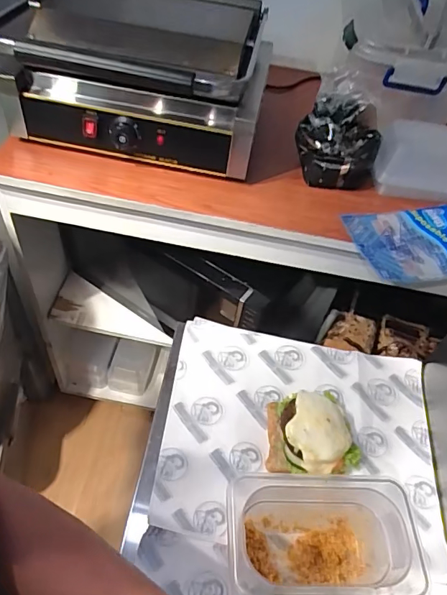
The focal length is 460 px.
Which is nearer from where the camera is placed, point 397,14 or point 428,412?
point 428,412

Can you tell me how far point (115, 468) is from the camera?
55.24 inches

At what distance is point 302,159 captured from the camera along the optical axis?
826 millimetres

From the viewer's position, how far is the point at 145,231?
843mm

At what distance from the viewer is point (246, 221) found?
30.47 inches

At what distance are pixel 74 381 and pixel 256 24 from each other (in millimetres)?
1055

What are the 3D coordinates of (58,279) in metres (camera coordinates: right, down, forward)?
(-0.433, -0.045, 1.181)

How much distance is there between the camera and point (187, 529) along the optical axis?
504mm

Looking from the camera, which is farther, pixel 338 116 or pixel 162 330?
pixel 162 330

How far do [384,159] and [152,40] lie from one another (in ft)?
1.419

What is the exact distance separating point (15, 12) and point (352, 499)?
0.939 m

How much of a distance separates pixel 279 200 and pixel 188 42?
288 mm

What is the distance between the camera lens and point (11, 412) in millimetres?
1135

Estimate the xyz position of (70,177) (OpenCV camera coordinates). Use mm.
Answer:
(-266, -206, 791)

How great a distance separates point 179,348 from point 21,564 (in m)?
0.381

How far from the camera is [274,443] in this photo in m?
0.586

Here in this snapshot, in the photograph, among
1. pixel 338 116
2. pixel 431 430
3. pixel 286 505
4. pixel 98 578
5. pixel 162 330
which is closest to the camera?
pixel 98 578

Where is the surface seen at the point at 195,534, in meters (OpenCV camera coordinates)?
(-0.032, 0.271, 0.505)

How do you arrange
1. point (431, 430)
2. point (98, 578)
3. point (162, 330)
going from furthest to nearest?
1. point (162, 330)
2. point (431, 430)
3. point (98, 578)

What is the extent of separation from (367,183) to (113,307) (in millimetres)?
662

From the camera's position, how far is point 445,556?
514 mm

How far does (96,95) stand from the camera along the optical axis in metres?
0.774

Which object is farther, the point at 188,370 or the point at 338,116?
the point at 338,116
